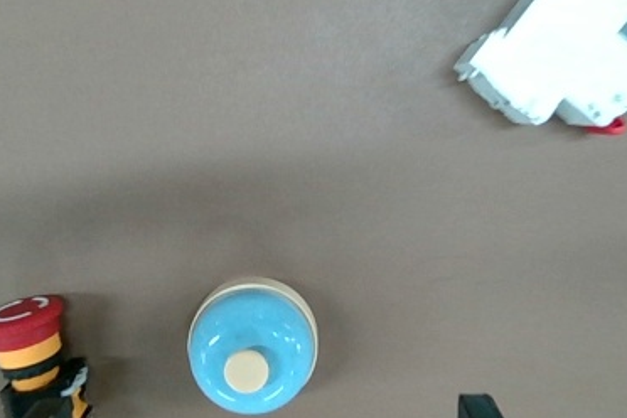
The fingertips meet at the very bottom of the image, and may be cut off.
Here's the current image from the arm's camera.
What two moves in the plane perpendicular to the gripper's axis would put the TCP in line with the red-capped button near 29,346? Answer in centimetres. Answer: Left by 11.6cm and down by 3.6cm.
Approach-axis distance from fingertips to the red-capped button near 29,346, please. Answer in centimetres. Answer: 13.2cm.
